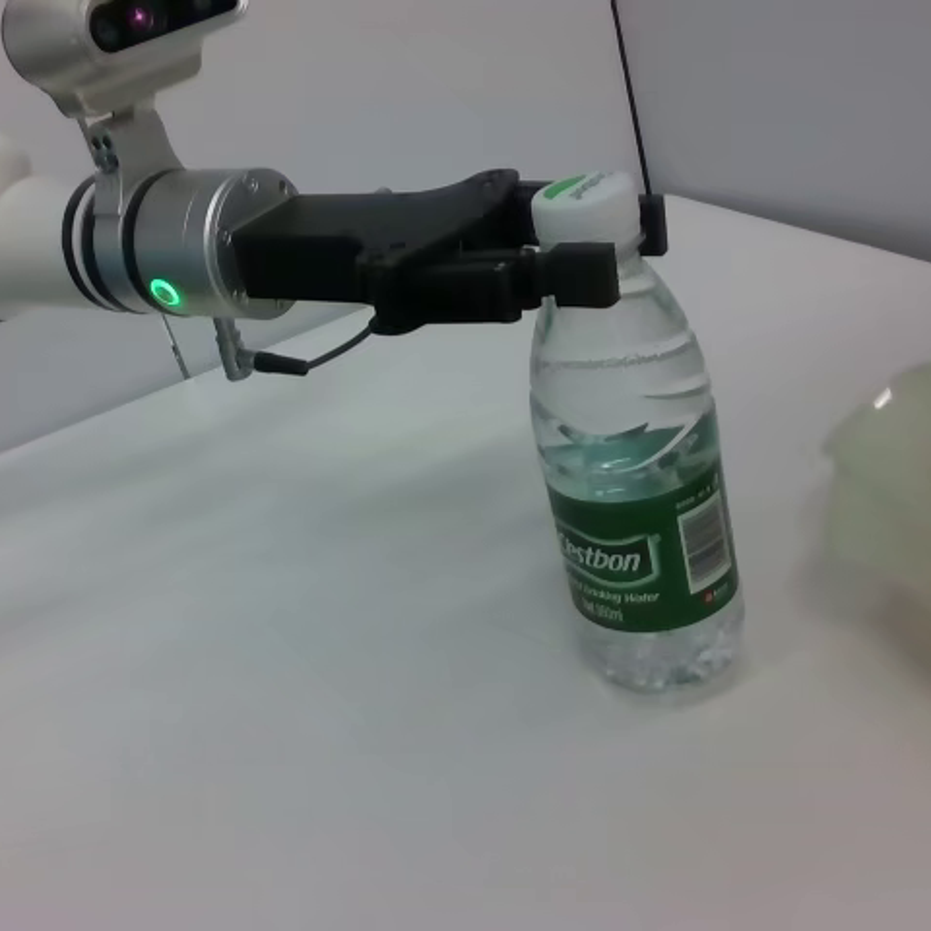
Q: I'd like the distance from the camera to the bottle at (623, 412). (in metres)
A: 0.377m.
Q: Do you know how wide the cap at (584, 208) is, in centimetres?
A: 3.2cm.
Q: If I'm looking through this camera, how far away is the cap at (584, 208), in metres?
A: 0.354m.
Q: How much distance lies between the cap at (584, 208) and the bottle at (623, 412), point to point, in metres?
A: 0.066m.
